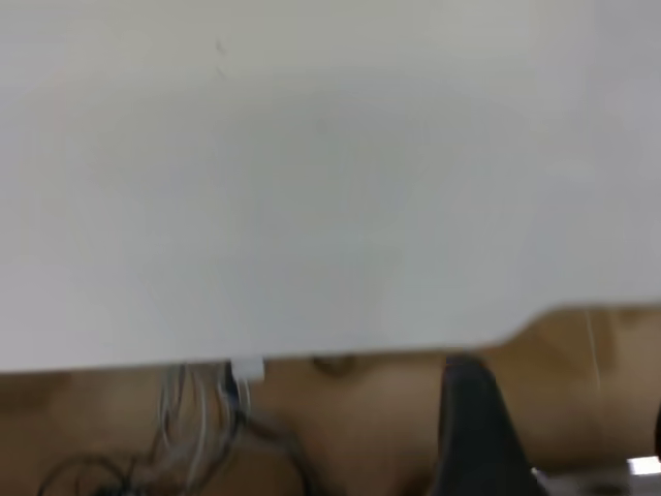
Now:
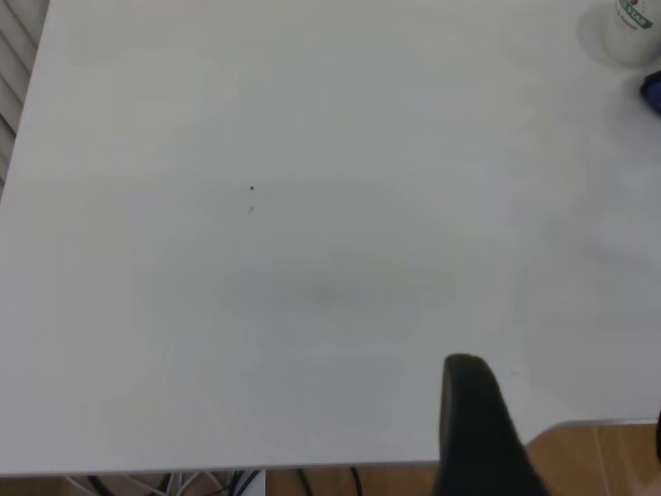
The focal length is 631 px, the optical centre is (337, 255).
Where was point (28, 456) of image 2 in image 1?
[17, 354]
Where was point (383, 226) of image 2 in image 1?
[373, 100]
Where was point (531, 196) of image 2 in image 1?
[536, 60]
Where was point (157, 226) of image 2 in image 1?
[123, 106]
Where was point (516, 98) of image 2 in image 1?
out of view
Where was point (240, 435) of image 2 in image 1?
[230, 328]
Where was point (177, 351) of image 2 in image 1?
[158, 244]
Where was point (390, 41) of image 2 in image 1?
out of view
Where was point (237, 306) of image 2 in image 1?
[218, 194]
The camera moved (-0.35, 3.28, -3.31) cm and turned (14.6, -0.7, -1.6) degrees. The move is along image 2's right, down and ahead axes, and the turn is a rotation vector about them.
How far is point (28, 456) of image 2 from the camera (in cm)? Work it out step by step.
Match in image 1: (17, 354)
Lens distortion: small
Without the rotation = (17, 354) rotated by (-14.6, 0.7, 1.6) degrees = (-2, 518)
Disparity in y = 518 - 456 = 62 px
Pixels from centre = 518 - 255 = 263 px
Depth = (focal length * move down - pixels from centre * move ahead) / disparity = (631 * 3.28 - 263 * (-3.31)) / 62 = (2069.68 - (-870.53)) / 62 = 2940.21 / 62 = 47.4 cm
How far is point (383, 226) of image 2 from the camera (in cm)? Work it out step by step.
Match in image 1: (373, 100)
Lens distortion: small
Without the rotation = (373, 100) rotated by (-14.6, 0.7, 1.6) degrees = (382, 265)
Disparity in y = 265 - 226 = 39 px
Pixels from centre = 265 - 255 = 10 px
Depth = (focal length * move down - pixels from centre * move ahead) / disparity = (631 * 3.28 - 10 * (-3.31)) / 39 = (2069.68 - (-33.1)) / 39 = 2102.78 / 39 = 53.9 cm
